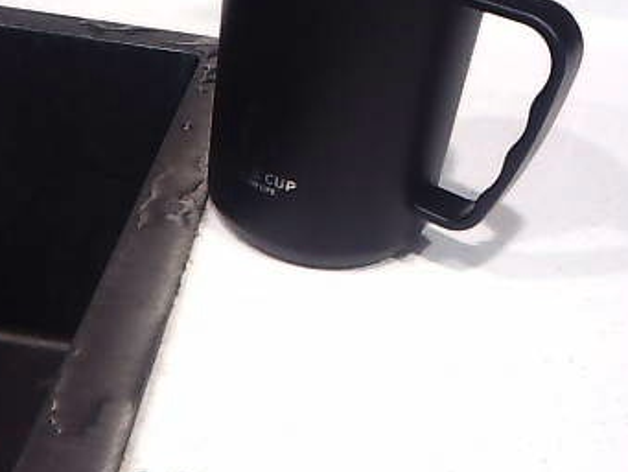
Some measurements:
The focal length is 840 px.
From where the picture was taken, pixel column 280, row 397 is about 240 mm away.
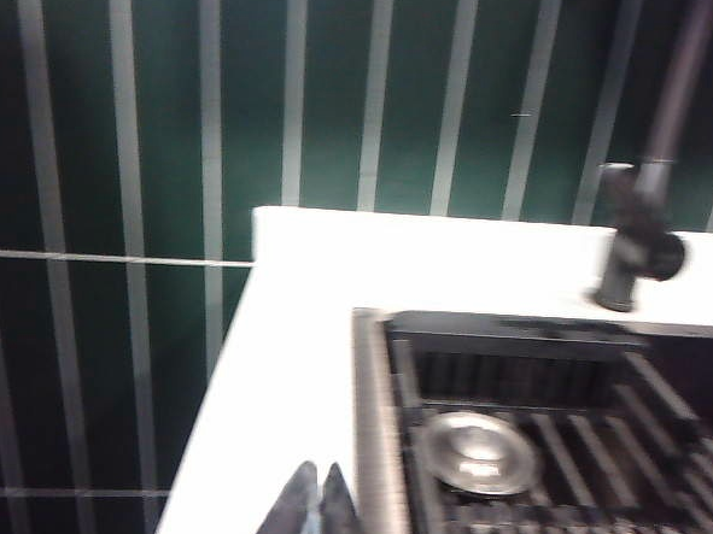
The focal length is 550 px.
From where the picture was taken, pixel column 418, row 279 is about 559 mm away.
